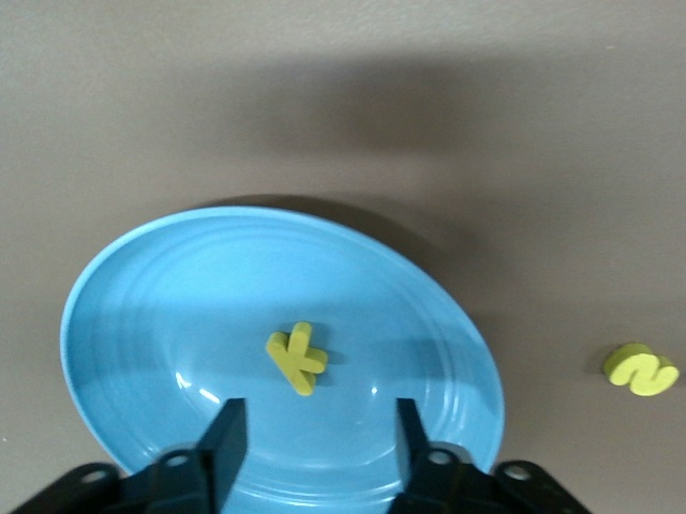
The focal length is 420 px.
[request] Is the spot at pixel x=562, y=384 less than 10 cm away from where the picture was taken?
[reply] nope
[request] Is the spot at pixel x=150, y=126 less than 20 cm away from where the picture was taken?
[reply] yep
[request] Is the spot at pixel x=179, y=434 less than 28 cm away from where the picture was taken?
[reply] yep
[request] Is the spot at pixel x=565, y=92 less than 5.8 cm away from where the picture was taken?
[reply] nope
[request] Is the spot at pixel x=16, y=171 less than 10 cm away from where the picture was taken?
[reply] nope
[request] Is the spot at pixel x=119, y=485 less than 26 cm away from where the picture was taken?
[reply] yep
